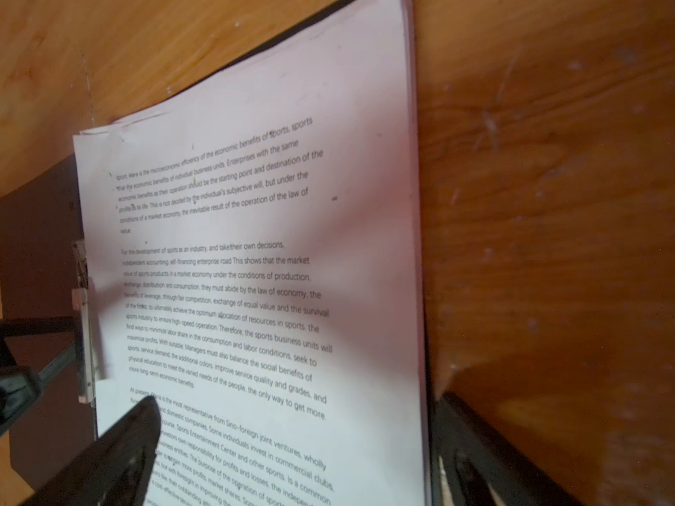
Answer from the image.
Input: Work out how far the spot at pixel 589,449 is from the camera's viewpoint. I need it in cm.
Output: 8.9
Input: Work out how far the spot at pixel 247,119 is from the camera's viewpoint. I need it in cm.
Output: 12.9
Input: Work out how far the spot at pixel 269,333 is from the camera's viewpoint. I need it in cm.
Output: 12.9
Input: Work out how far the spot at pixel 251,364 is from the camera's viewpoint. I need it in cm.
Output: 13.5
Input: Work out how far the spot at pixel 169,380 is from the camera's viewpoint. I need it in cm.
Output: 16.0
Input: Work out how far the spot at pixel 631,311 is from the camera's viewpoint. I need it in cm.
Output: 8.4
